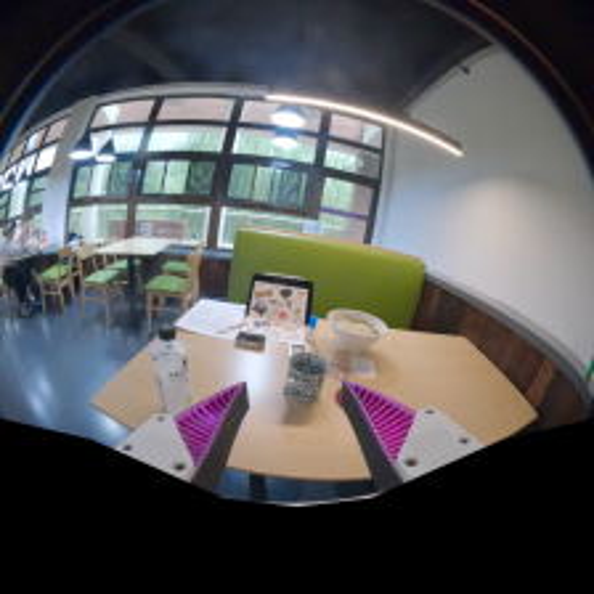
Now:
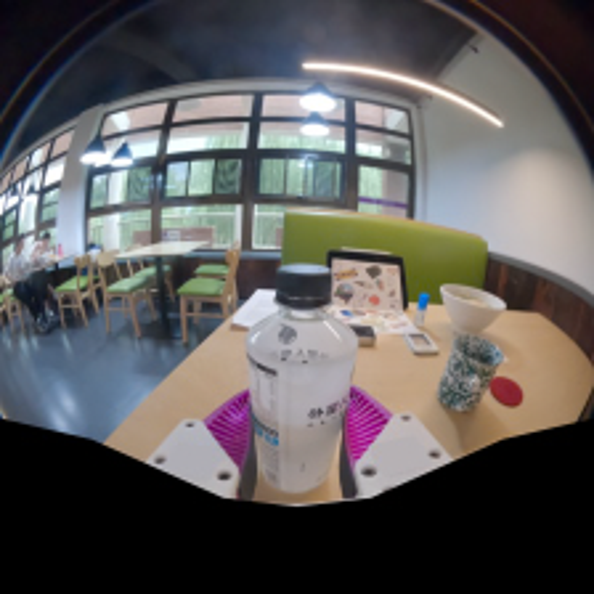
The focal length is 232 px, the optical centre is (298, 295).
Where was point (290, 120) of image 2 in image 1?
[265, 128]
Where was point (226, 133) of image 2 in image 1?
[205, 135]
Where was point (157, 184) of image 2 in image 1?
[136, 178]
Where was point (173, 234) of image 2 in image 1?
[146, 227]
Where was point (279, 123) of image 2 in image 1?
[255, 130]
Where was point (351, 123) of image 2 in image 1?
[324, 135]
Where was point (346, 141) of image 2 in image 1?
[315, 153]
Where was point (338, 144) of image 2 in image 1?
[307, 155]
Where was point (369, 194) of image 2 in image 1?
[332, 205]
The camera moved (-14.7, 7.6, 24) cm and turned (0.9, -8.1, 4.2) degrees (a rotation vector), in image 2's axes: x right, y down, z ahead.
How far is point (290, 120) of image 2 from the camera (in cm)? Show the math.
In image 1: (265, 128)
Lens distortion: too large to triangulate
Estimated depth ≈ 246.3 cm
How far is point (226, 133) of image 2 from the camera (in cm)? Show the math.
In image 1: (205, 135)
Lens distortion: too large to triangulate
Estimated depth ≈ 245.9 cm
